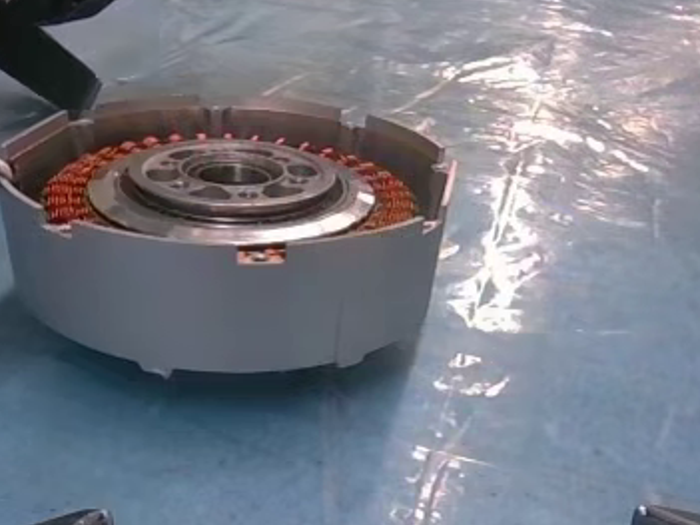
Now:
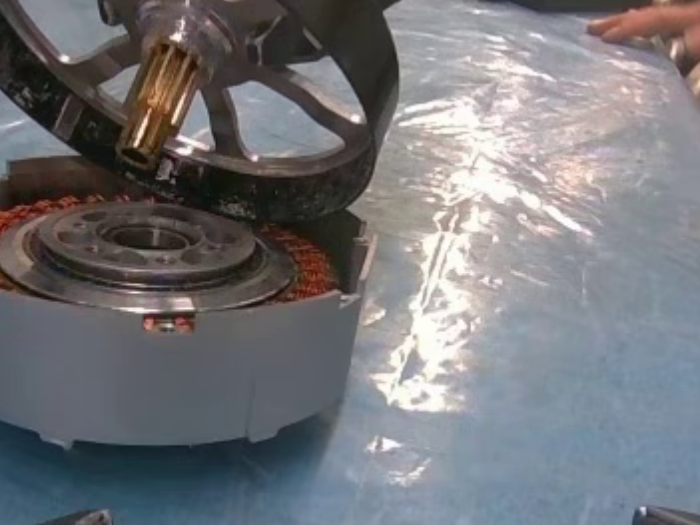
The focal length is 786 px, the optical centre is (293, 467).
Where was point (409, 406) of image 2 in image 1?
[489, 328]
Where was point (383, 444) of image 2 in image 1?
[467, 360]
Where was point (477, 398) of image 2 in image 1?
[555, 320]
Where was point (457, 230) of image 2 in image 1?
[524, 173]
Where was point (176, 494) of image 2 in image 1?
[275, 401]
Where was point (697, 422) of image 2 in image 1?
out of view
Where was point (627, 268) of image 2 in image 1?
[697, 205]
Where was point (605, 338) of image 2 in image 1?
[679, 267]
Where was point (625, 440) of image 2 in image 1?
out of view
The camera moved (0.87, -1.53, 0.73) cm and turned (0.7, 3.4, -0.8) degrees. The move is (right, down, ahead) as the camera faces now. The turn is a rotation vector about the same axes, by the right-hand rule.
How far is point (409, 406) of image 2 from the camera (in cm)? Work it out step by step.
In image 1: (489, 328)
Lens distortion: small
With the camera's turn undone = (489, 328) rotated by (-0.7, -3.4, 0.8) degrees = (442, 342)
Shift in y = 342 - 406 = -64 px
Pixels from centre = 342 - 467 = -125 px
Depth = (focal length × move down - pixels from centre × move ahead) / shift = (786 × (-1.53) - (-125) × 0.73) / (-64) = (-1202.58 - (-91.25)) / (-64) = -1111.33 / (-64) = 17.4 cm
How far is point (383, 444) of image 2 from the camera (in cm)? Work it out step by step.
In image 1: (467, 360)
Lens distortion: small
With the camera's turn undone = (467, 360) rotated by (-0.7, -3.4, 0.8) degrees = (420, 373)
Shift in y = 373 - 444 = -71 px
Pixels from centre = 373 - 467 = -94 px
Depth = (focal length × move down - pixels from centre × move ahead) / shift = (786 × (-1.53) - (-94) × 0.73) / (-71) = (-1202.58 - (-68.62)) / (-71) = -1133.96 / (-71) = 16.0 cm
